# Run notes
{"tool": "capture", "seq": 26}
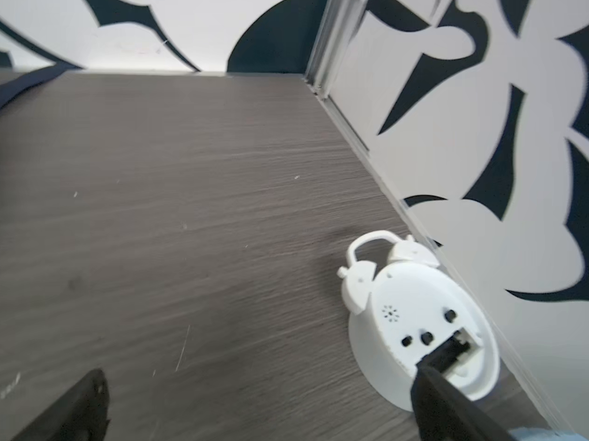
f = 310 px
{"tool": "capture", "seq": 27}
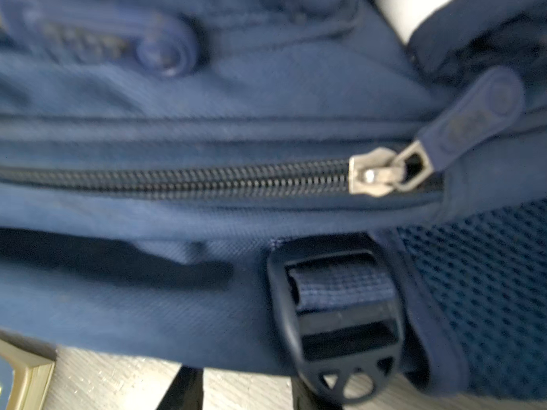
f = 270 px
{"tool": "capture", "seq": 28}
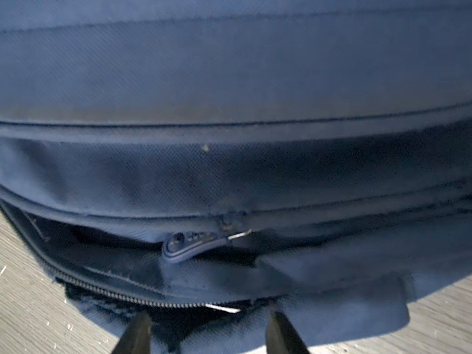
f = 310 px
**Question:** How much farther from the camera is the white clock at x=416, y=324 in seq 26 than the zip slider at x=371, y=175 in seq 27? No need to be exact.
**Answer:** 6 inches

